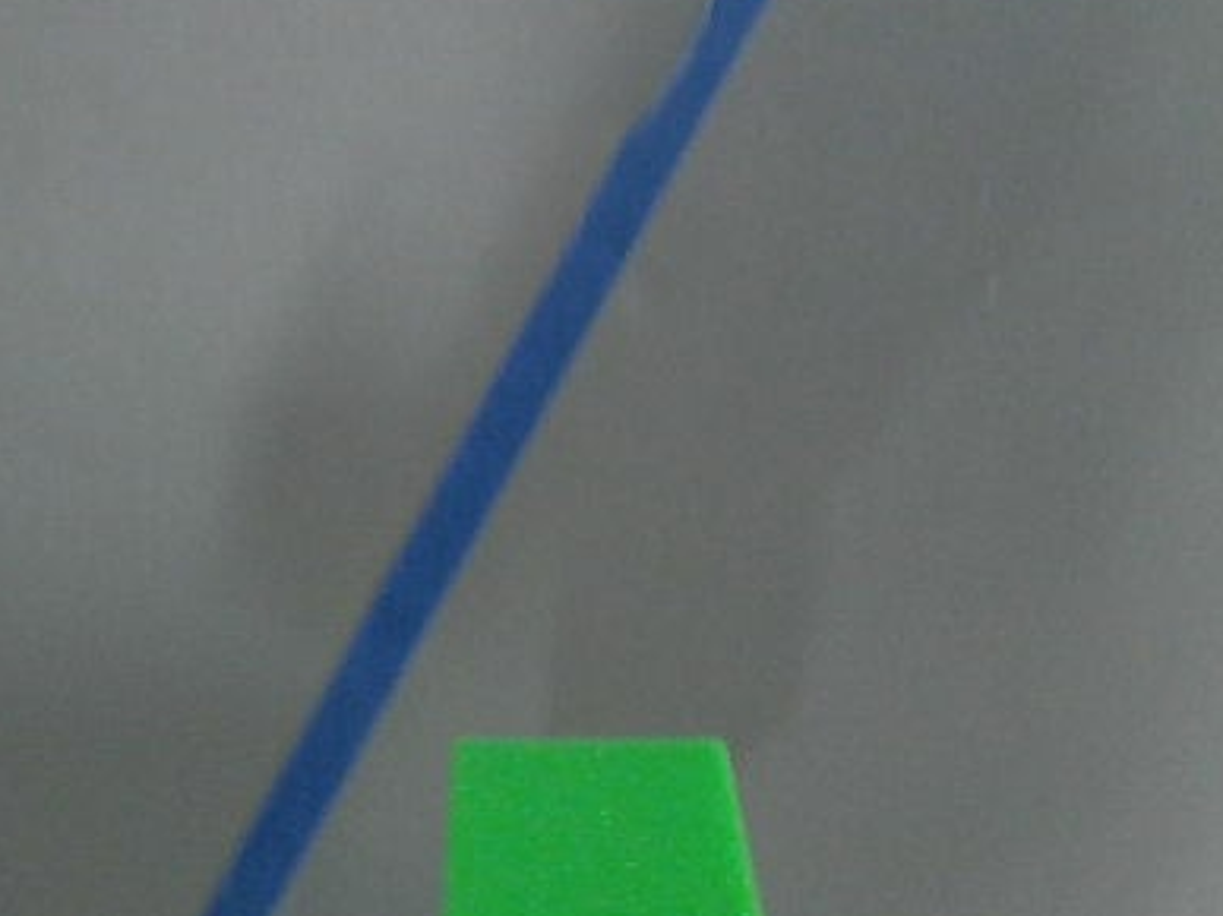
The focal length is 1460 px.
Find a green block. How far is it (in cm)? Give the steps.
Position in the image: (605, 895)
Opposite edges: (447, 876), (753, 876)
Apparent span = 753 - 447 = 306 px
Actual span ≈ 2.9 cm
Distance = focal length × actual span / apparent span = 1460 × 2.9 / 306 = 13.8 cm
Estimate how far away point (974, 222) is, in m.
0.247
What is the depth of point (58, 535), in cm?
23.9
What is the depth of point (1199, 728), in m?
0.249
